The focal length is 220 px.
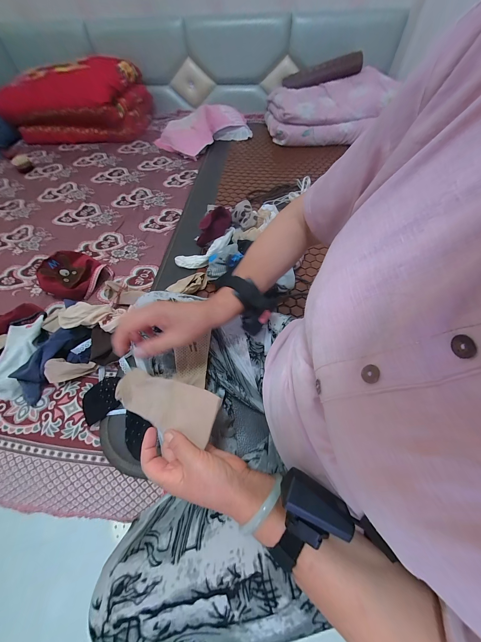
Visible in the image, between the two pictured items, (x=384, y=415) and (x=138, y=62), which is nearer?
(x=384, y=415)

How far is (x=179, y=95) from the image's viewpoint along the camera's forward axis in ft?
4.608

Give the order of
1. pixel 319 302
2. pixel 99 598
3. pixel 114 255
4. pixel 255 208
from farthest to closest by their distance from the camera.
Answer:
pixel 255 208 > pixel 114 255 > pixel 99 598 > pixel 319 302

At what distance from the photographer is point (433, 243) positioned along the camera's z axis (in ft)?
0.452

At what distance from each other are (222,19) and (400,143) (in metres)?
1.782

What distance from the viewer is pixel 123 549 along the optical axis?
0.953ft

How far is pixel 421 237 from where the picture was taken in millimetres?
145

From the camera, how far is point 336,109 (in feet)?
3.429

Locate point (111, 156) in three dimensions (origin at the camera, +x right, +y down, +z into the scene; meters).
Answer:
(-0.681, -0.868, 1.173)

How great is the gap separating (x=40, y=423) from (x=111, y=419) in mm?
146

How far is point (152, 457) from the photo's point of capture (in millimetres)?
291

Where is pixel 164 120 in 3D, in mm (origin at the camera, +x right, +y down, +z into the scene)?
(-499, -1322, 1464)

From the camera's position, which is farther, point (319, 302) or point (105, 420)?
point (105, 420)

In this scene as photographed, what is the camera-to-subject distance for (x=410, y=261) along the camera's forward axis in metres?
0.146

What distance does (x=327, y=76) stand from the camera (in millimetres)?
1155

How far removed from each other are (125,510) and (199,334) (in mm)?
343

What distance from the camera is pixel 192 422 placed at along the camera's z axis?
305 millimetres

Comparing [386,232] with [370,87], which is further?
[370,87]

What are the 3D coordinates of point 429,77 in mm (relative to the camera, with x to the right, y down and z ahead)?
(134, -172, 157)

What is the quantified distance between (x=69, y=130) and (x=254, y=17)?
1269 mm

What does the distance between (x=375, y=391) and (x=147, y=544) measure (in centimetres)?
34.1

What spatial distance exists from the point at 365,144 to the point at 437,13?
4.488 feet

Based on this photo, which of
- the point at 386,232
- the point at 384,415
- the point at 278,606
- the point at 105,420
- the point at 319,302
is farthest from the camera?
the point at 105,420
